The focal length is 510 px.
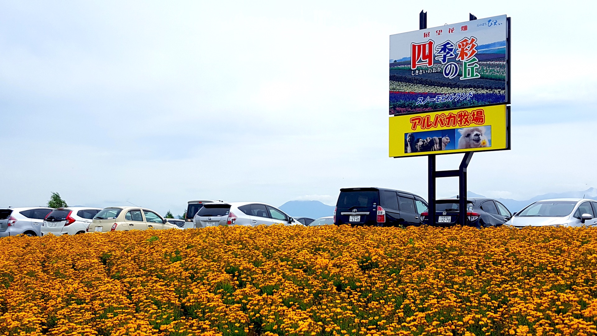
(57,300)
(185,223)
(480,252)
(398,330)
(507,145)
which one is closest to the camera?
(398,330)

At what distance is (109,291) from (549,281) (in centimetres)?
720

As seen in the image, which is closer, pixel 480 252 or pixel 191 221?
pixel 480 252

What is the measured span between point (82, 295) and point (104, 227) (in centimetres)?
932

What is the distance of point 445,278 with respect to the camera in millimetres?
8508

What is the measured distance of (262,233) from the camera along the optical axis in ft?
41.9

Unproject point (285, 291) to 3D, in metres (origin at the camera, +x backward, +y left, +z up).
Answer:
(-8.05, 0.21, -1.97)

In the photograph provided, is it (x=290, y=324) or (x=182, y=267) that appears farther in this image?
(x=182, y=267)

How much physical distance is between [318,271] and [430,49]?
8.90 m

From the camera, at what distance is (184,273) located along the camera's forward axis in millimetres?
9203

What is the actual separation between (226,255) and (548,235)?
23.2ft

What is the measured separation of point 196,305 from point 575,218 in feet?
36.9

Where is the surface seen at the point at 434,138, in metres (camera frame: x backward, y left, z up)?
(-14.87, -3.99, 0.87)

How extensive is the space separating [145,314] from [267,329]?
188cm

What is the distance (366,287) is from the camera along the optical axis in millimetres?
8320

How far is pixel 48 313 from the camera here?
7.76 meters

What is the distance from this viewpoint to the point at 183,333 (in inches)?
264

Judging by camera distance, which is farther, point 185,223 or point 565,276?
point 185,223

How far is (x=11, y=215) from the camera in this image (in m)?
18.6

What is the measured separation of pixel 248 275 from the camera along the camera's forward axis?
362 inches

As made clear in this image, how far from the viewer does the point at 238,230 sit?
43.9 feet

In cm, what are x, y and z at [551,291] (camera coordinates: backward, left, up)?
(-739, -369, -181)

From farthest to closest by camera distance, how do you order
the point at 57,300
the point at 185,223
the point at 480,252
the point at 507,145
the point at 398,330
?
the point at 185,223 → the point at 507,145 → the point at 480,252 → the point at 57,300 → the point at 398,330
